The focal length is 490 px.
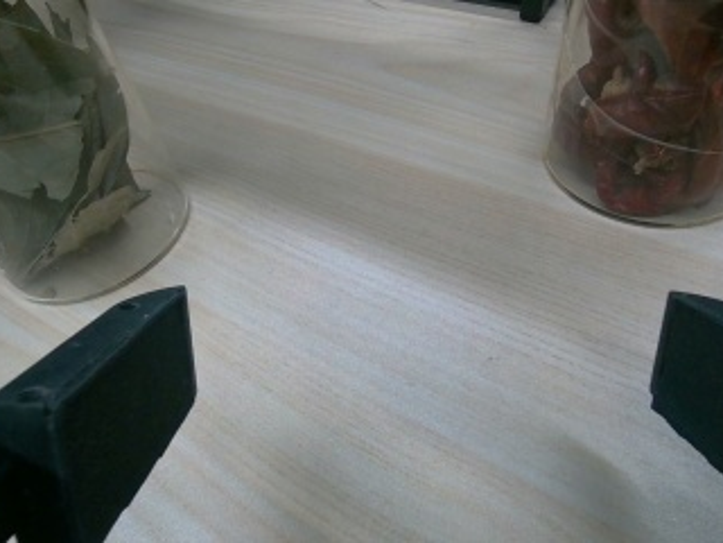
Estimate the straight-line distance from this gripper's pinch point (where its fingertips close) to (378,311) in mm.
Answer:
26

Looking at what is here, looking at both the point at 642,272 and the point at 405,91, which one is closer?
the point at 642,272

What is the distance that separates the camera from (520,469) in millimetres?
106

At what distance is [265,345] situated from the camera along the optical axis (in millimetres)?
134

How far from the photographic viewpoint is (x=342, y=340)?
0.132m

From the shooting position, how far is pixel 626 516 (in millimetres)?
98

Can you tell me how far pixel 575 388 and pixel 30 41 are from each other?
0.505 feet

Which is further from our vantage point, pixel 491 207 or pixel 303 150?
pixel 303 150

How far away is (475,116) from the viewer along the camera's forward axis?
0.186 metres

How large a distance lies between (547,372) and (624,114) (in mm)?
70

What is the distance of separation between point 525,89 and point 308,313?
0.420 ft

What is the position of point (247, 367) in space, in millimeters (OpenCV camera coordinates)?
(-30, 25, 131)

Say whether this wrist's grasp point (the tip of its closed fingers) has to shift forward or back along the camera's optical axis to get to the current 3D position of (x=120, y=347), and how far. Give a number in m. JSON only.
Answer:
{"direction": "back", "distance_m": 0.047}

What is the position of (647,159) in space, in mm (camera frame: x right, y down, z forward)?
(77, -30, 129)

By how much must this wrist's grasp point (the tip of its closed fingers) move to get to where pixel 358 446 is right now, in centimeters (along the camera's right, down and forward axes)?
(-1.3, 3.4, 0.2)

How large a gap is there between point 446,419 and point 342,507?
0.030m

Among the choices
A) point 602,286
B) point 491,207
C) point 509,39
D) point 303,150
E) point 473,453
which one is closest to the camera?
point 473,453

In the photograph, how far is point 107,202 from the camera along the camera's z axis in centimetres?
14.5

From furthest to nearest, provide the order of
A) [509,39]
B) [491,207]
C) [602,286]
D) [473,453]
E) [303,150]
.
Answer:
[509,39] → [303,150] → [491,207] → [602,286] → [473,453]

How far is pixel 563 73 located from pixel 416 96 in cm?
7.1

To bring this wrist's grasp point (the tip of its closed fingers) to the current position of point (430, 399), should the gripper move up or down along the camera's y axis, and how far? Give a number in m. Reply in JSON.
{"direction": "down", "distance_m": 0.025}

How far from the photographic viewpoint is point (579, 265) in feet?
0.451

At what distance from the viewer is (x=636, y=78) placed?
0.389 feet

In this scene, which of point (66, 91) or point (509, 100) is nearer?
point (66, 91)

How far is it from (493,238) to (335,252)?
48 mm

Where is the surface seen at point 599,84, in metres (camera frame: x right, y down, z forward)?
(0.063, -0.049, 0.126)

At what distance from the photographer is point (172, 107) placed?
0.216m
